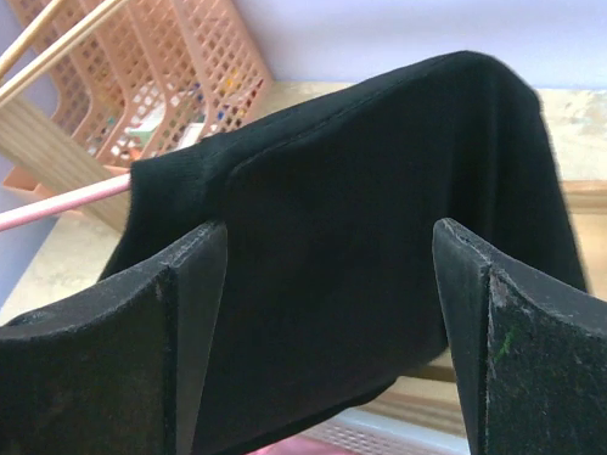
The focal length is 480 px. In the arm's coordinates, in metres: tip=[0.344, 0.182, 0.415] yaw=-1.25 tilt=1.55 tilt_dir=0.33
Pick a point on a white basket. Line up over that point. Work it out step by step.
White basket: at (382, 439)
Where the gripper would land: (455, 435)
Offset right in the image ≈ -0.054 m
Offset up in the image ≈ -0.013 m
Image right, in the arm's axes = (cos(yaw), sin(yaw)) = (cos(-1.25), sin(-1.25)) = (0.315, -0.949)
Image up, in the arm's axes = (-sin(yaw), cos(yaw)) = (0.949, 0.315)
Move = offset right · image right + offset up · image up = -0.054 · (0.315, -0.949) + (-0.013) · (0.949, 0.315) = (-0.029, 0.047) m
New position = tip + move = (0.344, 0.182) + (-0.029, 0.047) = (0.315, 0.229) m
Length of the move = √((-0.029)² + 0.047²) = 0.055 m
Lined up already (within 0.02 m)? 0.055 ≥ 0.02, so no
